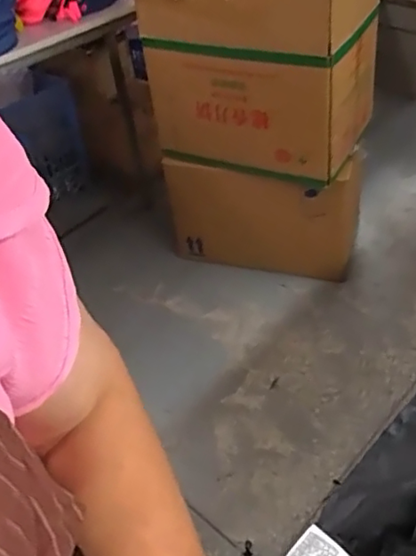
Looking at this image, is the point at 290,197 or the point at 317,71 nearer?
the point at 317,71

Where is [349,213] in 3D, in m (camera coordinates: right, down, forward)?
(0.408, -0.187, 1.640)

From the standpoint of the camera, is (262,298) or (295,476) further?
(262,298)

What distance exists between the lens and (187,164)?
5.930 feet

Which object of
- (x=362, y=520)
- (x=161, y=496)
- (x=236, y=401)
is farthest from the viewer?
(x=236, y=401)

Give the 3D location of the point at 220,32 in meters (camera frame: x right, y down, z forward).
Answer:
(0.031, -0.621, 1.434)

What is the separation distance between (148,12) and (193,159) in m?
0.45

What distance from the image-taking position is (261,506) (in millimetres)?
1325

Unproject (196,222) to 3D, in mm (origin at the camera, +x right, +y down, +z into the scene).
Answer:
(-39, -185, 1927)

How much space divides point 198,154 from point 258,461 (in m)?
0.90

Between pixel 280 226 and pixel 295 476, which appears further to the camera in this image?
pixel 280 226

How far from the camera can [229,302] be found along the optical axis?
5.948ft

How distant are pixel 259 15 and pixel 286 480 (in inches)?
43.42

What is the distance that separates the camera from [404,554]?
1.385 feet

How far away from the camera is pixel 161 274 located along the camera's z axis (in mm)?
1978

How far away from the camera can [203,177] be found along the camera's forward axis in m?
1.81

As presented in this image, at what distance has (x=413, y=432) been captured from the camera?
56.7cm

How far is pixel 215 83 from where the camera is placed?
5.012 feet

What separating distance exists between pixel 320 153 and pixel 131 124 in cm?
90.3

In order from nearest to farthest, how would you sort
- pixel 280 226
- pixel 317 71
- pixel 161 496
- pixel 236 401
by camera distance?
pixel 161 496
pixel 317 71
pixel 236 401
pixel 280 226

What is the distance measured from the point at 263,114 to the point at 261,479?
0.92m

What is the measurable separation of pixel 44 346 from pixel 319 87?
1.25m

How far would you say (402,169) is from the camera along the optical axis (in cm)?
244.0
